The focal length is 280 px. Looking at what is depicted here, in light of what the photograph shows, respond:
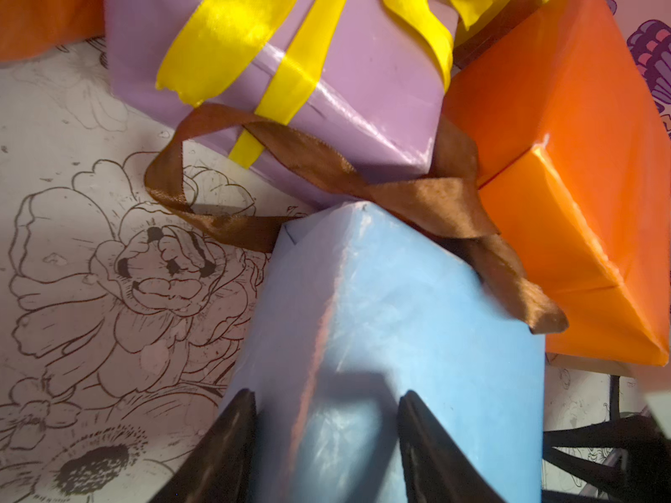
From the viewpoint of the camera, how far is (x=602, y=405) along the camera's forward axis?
0.335 meters

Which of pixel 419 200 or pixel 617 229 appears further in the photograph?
pixel 617 229

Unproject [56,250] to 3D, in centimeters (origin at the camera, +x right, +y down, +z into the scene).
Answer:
(-11.7, -0.1, 11.5)

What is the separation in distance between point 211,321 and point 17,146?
0.348ft

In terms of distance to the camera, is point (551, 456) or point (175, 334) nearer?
point (175, 334)

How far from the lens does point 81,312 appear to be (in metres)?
0.116

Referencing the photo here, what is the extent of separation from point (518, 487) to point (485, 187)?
12.9 cm

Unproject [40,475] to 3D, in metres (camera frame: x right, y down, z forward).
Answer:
(-0.111, 0.079, 0.104)

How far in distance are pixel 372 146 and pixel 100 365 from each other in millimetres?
142

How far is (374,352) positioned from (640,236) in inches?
6.70

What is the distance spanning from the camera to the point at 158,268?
13.3 cm

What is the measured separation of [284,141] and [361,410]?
0.327 feet

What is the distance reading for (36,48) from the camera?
11.0 cm

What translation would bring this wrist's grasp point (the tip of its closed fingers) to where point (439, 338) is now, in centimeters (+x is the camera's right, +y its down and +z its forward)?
(4.5, -1.5, 2.1)

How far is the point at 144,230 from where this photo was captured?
5.19 inches

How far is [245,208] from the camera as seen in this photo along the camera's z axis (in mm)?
157

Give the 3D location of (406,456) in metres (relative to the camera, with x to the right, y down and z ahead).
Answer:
(0.022, 0.060, 0.089)

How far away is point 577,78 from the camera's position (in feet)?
0.464

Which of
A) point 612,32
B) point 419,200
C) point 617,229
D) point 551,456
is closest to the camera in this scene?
point 419,200

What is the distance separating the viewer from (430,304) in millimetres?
116

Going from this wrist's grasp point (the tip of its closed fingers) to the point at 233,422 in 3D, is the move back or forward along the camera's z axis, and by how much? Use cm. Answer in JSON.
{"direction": "back", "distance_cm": 1.9}

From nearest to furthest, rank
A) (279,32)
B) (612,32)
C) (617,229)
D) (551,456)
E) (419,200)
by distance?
(279,32) < (419,200) < (617,229) < (612,32) < (551,456)

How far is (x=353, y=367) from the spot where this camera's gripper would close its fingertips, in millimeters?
14

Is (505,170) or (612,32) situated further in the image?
(612,32)

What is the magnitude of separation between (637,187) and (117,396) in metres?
0.289

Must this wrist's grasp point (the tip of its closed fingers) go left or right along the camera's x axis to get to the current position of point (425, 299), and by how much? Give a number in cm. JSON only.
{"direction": "right", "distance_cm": 3.8}

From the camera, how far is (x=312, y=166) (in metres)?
0.120
